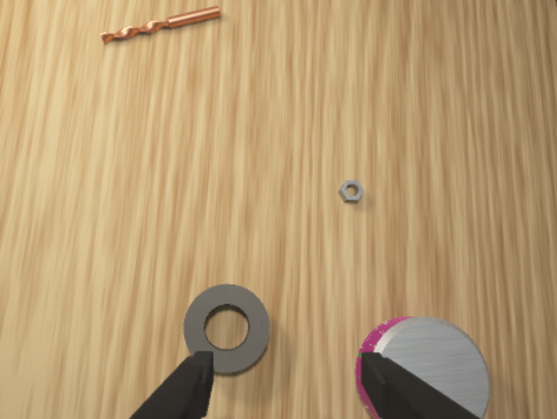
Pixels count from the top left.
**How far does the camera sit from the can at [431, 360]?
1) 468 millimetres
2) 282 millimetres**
2) 282 millimetres

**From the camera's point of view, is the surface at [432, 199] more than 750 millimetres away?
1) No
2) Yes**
1) No

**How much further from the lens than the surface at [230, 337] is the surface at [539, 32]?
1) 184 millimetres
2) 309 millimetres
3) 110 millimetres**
3) 110 millimetres

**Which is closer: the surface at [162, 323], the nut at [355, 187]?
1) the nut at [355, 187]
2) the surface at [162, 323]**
2) the surface at [162, 323]

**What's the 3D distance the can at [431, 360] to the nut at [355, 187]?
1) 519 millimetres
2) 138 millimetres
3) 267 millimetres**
2) 138 millimetres

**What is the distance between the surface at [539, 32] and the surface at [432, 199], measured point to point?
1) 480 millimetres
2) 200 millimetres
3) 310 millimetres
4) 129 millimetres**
2) 200 millimetres

